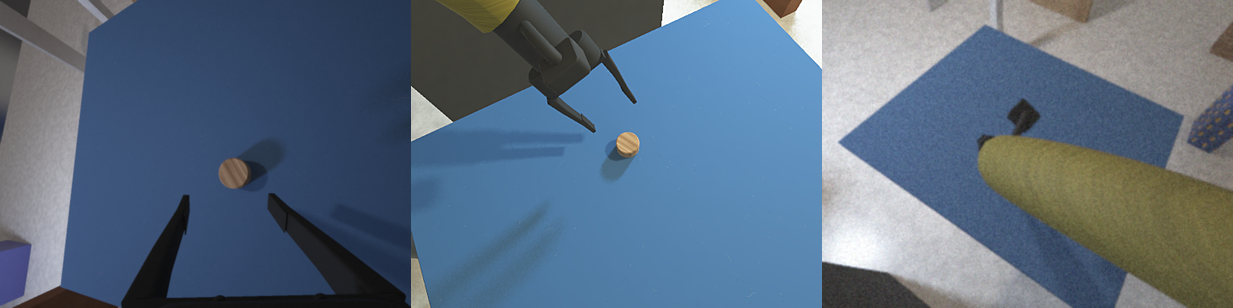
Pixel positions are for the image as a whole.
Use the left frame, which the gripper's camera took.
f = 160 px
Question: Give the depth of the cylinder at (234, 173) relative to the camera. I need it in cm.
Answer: 20.7 cm

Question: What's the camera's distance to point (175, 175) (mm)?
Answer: 269 mm

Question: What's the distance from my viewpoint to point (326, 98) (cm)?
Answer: 19.8 cm

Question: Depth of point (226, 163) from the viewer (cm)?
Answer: 21.4 cm

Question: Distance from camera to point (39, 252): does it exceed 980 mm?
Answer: yes

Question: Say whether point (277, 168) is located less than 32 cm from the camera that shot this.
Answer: yes

